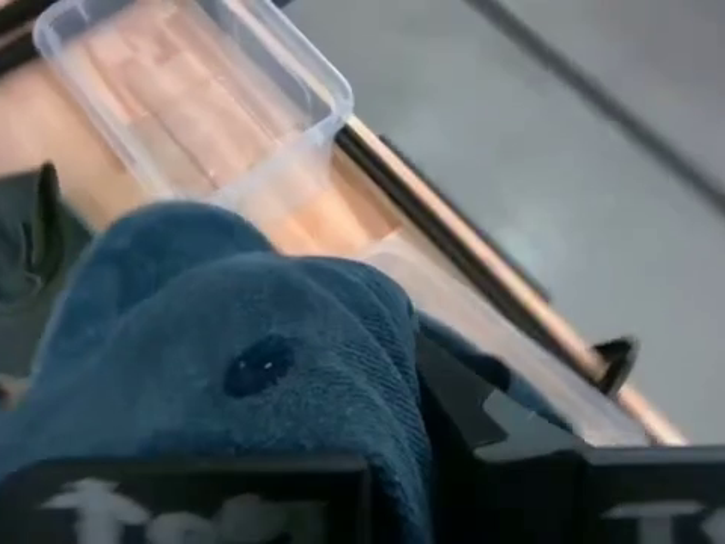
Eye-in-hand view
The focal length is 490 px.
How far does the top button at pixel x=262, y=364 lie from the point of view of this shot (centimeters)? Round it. approx. 8 cm
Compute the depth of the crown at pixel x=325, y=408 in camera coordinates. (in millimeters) approx. 68 mm
